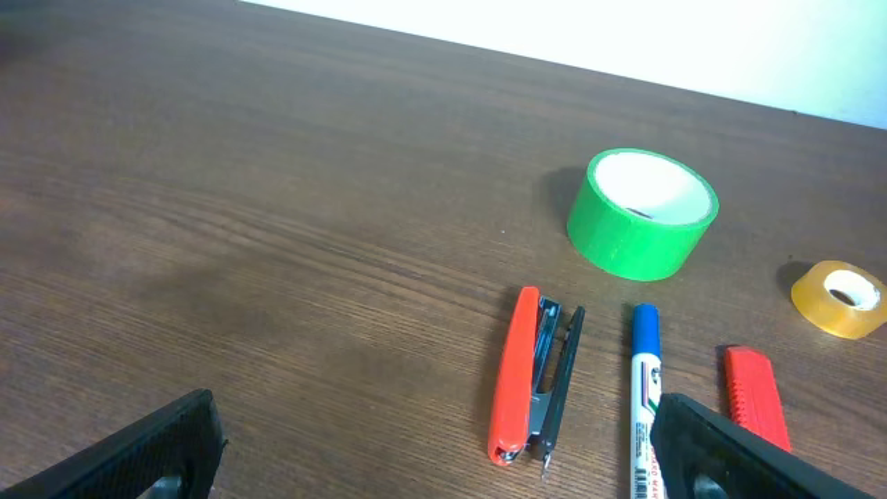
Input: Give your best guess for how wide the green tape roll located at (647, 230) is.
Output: 3.2 inches.
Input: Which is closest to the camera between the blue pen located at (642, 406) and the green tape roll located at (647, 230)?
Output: The blue pen.
